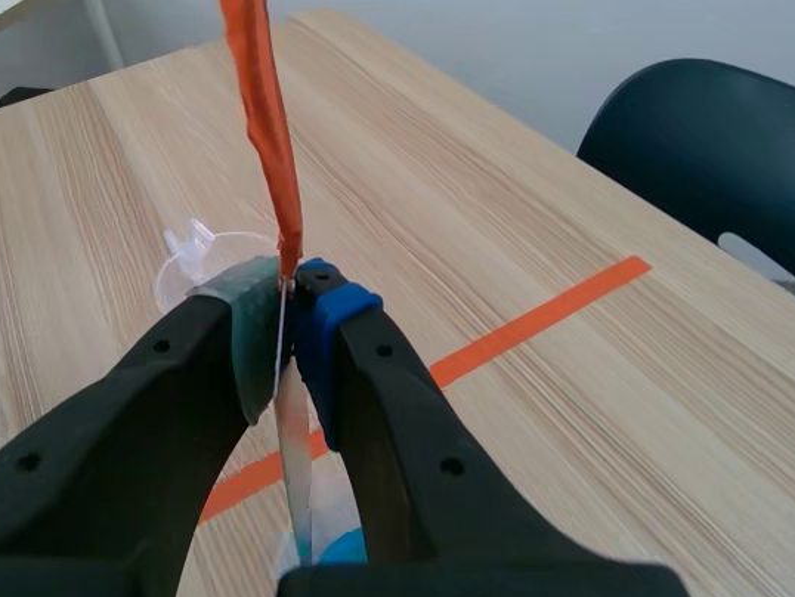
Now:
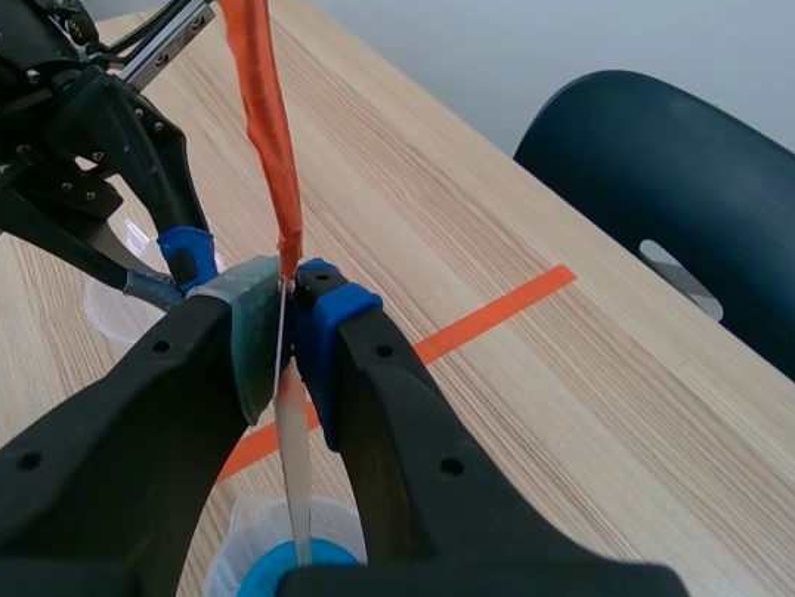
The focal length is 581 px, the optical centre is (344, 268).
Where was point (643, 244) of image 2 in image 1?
[722, 236]
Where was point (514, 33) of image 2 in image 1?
[569, 41]
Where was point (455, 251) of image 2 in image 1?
[520, 246]
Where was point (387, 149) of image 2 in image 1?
[445, 152]
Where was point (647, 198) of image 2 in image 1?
[723, 186]
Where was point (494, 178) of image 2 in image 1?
[556, 173]
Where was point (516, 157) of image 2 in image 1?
[579, 154]
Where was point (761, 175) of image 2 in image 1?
out of view
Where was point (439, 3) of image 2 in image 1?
[490, 18]
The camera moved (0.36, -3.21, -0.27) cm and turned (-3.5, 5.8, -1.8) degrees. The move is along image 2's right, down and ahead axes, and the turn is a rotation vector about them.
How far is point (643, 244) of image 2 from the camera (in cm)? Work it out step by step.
Match in image 1: (722, 236)
Lens distortion: small
With the camera's turn undone = (722, 236) rotated by (3.5, -5.8, 1.8) degrees = (646, 213)
Parallax in y = 213 - 244 = -31 px
Pixels from centre = 213 - 268 = -55 px
Depth = (focal length * move down - pixels from centre * move ahead) / parallax = (581 * (-3.21) - (-55) * (-0.27)) / (-31) = (-1865.01 - 14.85) / (-31) = -1879.86 / (-31) = 60.6 cm
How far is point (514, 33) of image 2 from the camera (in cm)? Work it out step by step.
Match in image 1: (569, 41)
Lens distortion: small
With the camera's turn undone = (569, 41) rotated by (3.5, -5.8, 1.8) degrees = (516, 14)
Parallax in y = 14 - 33 = -19 px
Pixels from centre = 14 - 268 = -254 px
Depth = (focal length * move down - pixels from centre * move ahead) / parallax = (581 * (-3.21) - (-254) * (-0.27)) / (-19) = (-1865.01 - 68.58) / (-19) = -1933.59 / (-19) = 101.8 cm
